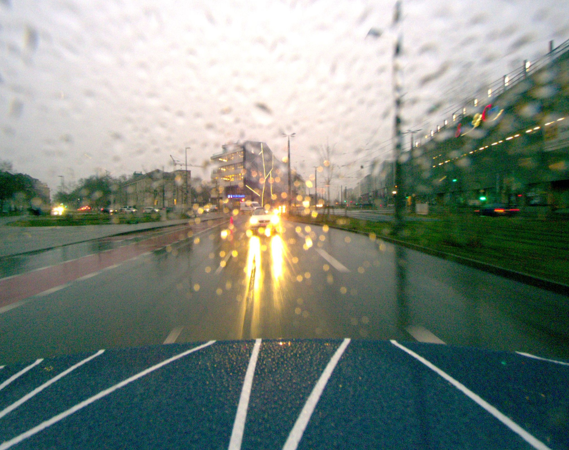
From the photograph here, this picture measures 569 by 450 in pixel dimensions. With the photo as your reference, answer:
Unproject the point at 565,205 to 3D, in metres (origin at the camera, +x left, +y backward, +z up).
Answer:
(-41.03, -42.94, 3.11)

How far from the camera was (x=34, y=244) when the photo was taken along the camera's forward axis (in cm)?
1143

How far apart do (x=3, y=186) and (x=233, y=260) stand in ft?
225

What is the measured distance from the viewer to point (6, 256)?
9.16 metres

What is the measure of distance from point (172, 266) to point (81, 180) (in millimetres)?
25837

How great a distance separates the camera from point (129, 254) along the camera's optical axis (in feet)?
31.1

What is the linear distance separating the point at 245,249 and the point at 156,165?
2438cm

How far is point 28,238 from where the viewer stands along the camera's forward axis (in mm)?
12978

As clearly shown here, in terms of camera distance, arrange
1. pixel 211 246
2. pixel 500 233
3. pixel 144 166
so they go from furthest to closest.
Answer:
pixel 144 166, pixel 500 233, pixel 211 246

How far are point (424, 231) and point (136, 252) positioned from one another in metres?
15.0

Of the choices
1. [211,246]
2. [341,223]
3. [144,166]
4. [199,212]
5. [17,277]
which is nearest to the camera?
[17,277]

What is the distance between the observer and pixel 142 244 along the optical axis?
12.2m

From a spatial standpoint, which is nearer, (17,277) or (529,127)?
(17,277)

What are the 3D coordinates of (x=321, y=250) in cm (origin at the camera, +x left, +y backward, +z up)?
(-122, -944, -87)

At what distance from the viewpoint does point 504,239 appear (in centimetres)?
1291

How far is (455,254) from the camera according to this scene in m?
7.93

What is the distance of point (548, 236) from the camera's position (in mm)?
13819

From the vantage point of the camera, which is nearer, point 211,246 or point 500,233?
point 211,246

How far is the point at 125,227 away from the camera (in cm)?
1969

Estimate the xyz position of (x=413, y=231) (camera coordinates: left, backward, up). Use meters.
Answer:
(-6.96, -15.16, -0.31)

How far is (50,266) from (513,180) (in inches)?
2388

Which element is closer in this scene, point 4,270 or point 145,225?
point 4,270

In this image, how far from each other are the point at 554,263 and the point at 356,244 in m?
5.15
